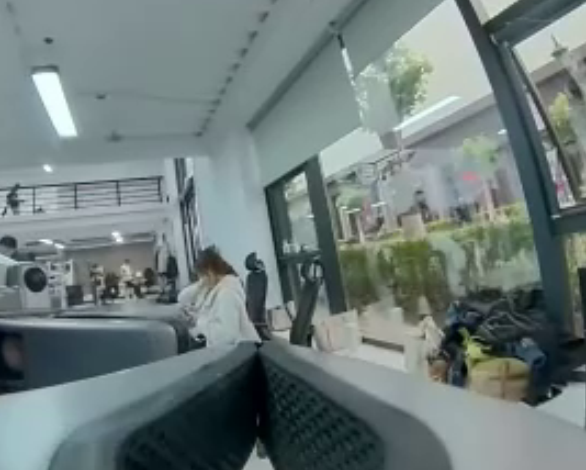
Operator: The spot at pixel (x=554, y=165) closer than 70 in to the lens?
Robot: Yep.
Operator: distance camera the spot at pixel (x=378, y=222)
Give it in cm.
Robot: 219.5 cm.
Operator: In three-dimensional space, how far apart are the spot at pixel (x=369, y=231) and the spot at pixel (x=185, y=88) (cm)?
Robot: 222.9 cm.
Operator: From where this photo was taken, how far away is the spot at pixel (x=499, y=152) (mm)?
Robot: 1362 mm.
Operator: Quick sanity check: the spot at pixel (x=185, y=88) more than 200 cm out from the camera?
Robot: Yep.
